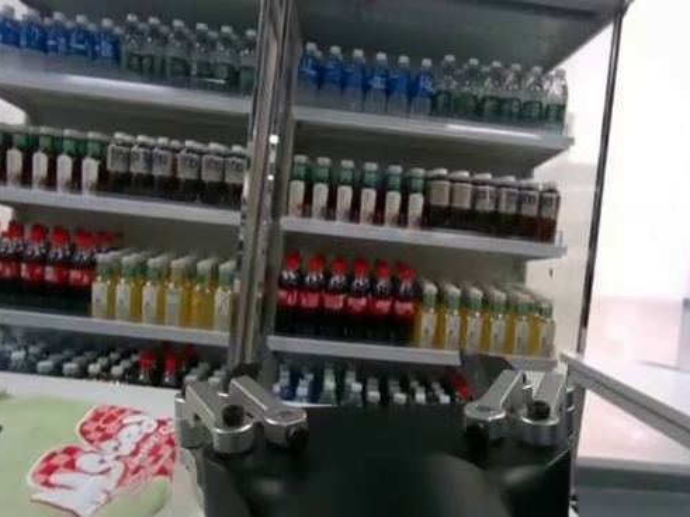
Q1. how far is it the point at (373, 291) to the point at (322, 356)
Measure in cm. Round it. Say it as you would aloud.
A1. Thirty-four centimetres.

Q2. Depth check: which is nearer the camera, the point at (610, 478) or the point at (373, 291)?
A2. The point at (373, 291).

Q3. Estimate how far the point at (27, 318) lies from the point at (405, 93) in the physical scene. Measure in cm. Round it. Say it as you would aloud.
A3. One hundred thirty centimetres.

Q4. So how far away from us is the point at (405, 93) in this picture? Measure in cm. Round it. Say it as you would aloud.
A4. One hundred forty-five centimetres.

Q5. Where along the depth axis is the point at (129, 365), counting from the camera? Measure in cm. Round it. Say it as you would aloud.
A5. One hundred forty-five centimetres.

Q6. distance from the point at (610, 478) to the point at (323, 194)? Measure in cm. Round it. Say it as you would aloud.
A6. One hundred eighty-six centimetres.

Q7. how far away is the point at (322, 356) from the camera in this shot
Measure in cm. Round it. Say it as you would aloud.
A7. One hundred sixty centimetres.

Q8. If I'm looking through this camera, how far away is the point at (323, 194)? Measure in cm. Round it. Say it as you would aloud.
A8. One hundred forty-one centimetres.

